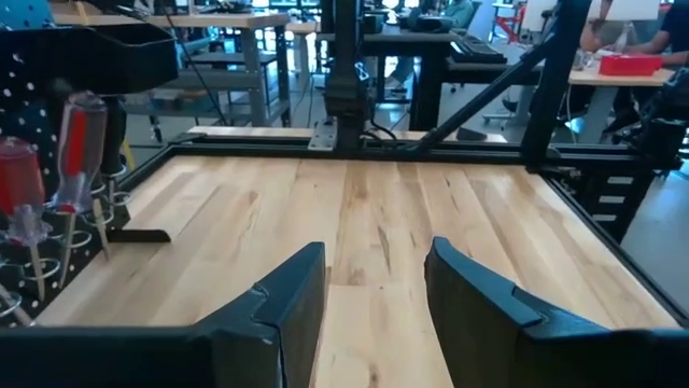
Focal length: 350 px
Input: sideways move needed to align with the silver shaft at (32, 247) in cm?
Output: left: 27.0 cm
Input: Still short of the silver shaft at (32, 247) after the jaws advance 8 cm straight ahead? (Y/N)
Output: Y
